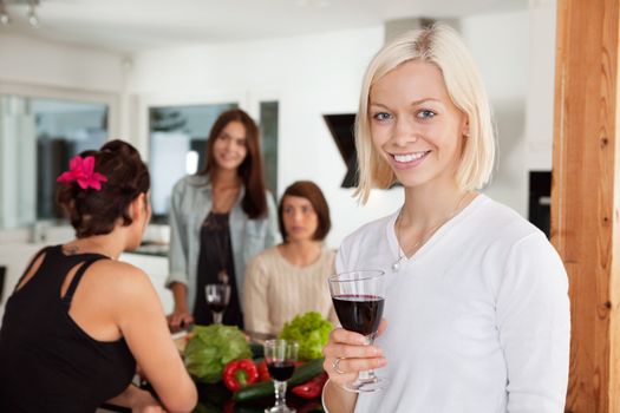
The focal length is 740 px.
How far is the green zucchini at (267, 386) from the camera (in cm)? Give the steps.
Endpoints: (235, 400), (322, 364)
True size ≈ 26.7 cm
Size in pixels = √((322 - 235)² + (400 - 364)²) = 94 px
Distance from the camera = focal length · true size / size in pixels = 740 · 26.7 / 94 = 210.2 cm
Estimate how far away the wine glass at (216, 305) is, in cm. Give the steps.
Endpoints: (218, 283), (215, 323)
True size ≈ 15.2 cm
Size in pixels = √((218 - 215)² + (323 - 283)²) = 40 px
Distance from the camera = focal length · true size / size in pixels = 740 · 15.2 / 40 = 281.2 cm
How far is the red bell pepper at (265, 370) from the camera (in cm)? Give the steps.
Endpoints: (261, 360), (265, 381)
True size ≈ 6.4 cm
Size in pixels = √((265 - 261)² + (381 - 360)²) = 21 px
Distance from the camera = focal length · true size / size in pixels = 740 · 6.4 / 21 = 225.5 cm
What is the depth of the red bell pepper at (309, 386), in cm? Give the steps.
Endpoints: (292, 393), (326, 377)
True size ≈ 11.1 cm
Size in pixels = √((326 - 292)² + (393 - 377)²) = 38 px
Distance from the camera = focal length · true size / size in pixels = 740 · 11.1 / 38 = 216.2 cm
